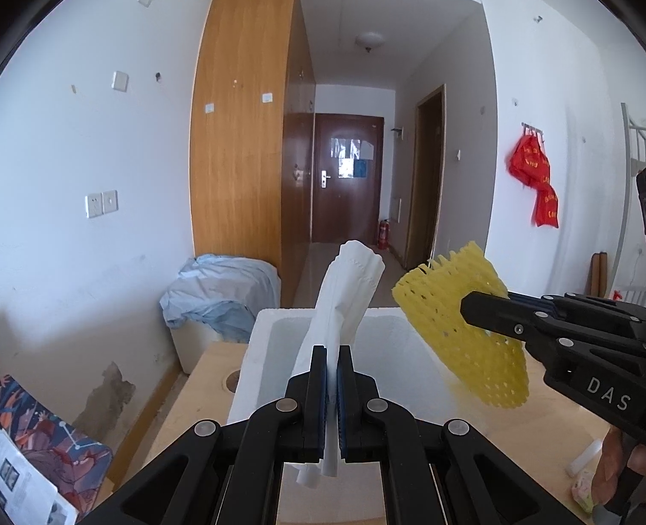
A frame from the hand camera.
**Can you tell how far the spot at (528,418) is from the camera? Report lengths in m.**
Approx. 0.26 m.

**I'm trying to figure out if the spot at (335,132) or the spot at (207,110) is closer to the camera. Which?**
The spot at (207,110).

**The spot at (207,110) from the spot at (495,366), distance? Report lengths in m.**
Approx. 1.72 m.

